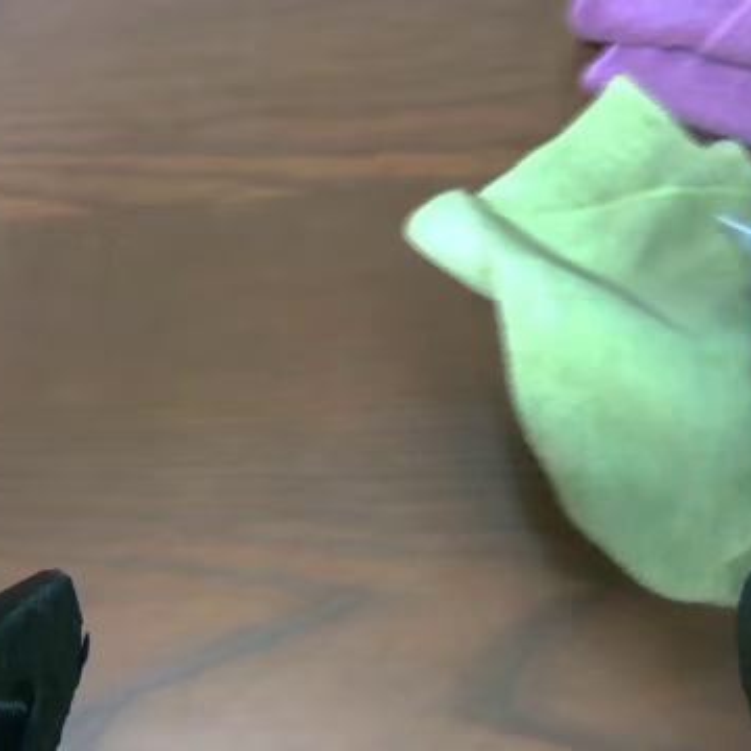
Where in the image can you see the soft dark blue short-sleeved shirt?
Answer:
The camera can't see the soft dark blue short-sleeved shirt from here.
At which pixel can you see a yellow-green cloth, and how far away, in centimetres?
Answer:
(635, 397), 20.0 cm
